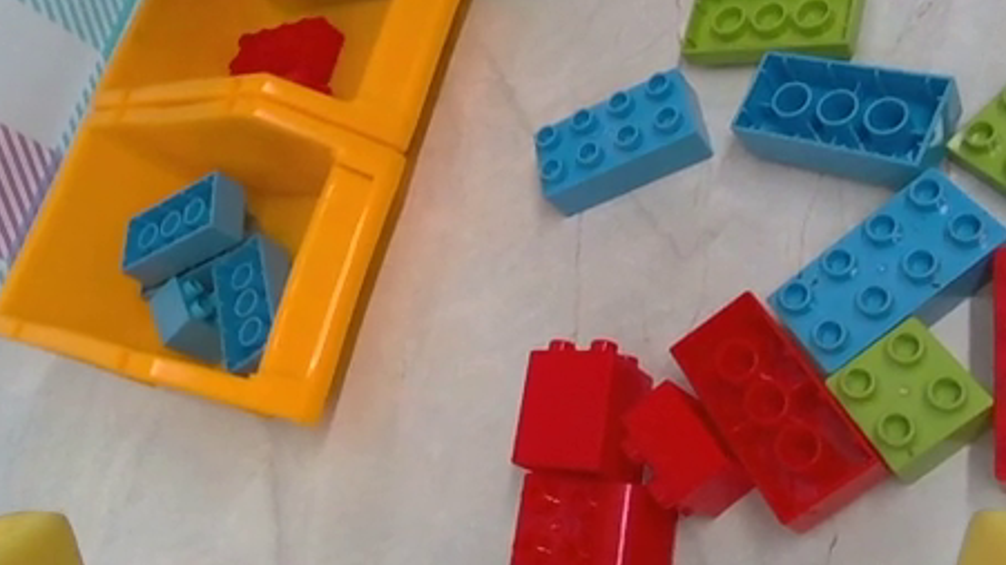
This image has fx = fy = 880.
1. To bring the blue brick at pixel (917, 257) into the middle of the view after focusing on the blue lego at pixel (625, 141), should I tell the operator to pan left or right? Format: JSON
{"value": "right"}
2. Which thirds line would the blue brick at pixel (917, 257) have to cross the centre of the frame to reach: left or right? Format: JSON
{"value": "left"}
